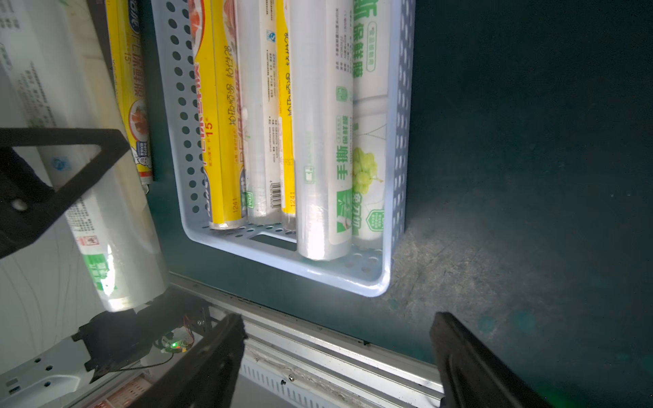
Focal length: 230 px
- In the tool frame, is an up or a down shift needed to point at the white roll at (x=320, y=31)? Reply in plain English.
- To aim directly at the white roll at (x=320, y=31), the end effector must shift, in its own frame, up.
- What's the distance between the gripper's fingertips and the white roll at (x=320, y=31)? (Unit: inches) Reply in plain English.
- From the fingertips, the distance to the white roll at (x=320, y=31) comes to 6.5 inches.
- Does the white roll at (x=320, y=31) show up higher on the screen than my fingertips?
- Yes.
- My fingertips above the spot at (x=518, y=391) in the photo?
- Yes.
